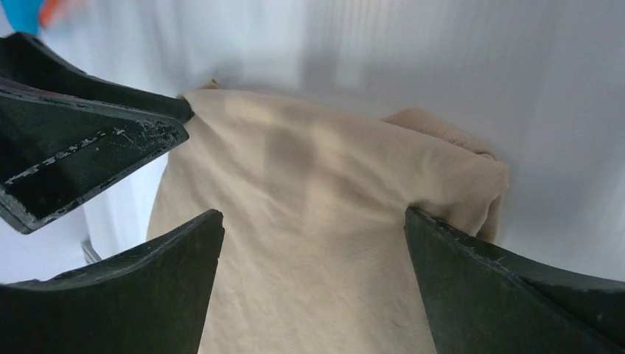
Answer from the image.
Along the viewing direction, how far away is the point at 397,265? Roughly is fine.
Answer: Roughly 15 centimeters.
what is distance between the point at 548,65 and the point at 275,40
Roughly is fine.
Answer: Roughly 14 centimeters.
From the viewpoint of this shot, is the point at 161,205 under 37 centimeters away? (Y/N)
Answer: Y.
